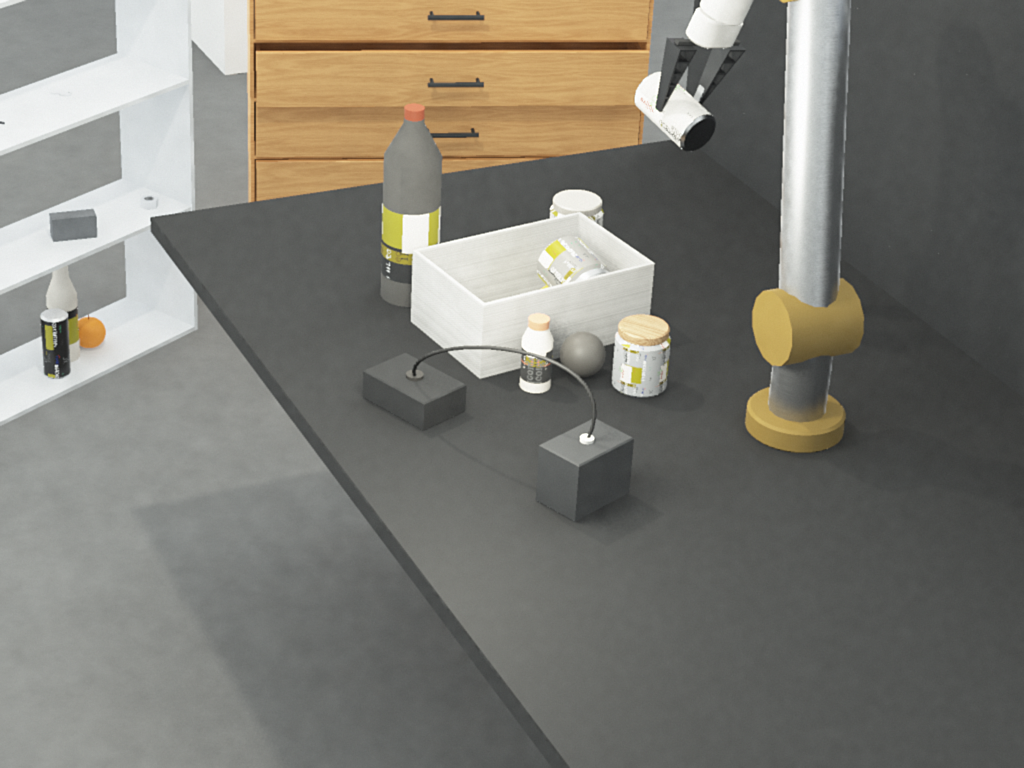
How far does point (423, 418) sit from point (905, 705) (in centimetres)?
82.6

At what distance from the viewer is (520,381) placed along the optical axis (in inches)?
127.91

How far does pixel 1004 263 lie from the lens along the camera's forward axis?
3285 millimetres

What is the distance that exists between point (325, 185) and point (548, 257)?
153.8cm

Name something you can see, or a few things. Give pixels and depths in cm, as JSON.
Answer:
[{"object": "jar", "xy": [641, 356], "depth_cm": 320.1}, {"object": "bottle", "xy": [540, 344], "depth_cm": 320.2}]

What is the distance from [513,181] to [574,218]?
408 millimetres

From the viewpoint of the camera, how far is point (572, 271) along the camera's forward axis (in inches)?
131.63

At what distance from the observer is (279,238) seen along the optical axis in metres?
3.639

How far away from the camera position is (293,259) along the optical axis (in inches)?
140.75

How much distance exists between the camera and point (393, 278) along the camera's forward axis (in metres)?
3.436

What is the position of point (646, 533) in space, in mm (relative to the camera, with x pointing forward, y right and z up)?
(2931, 175, -195)

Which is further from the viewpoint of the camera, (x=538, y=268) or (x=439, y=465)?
(x=538, y=268)

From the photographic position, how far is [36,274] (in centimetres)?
422.9

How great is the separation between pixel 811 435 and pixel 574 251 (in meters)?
0.491

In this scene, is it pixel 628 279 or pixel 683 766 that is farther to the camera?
pixel 628 279

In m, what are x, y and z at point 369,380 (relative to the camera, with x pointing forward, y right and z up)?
(3.177, -0.201, 0.005)

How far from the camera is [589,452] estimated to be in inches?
115.40

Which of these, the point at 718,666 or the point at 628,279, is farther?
the point at 628,279
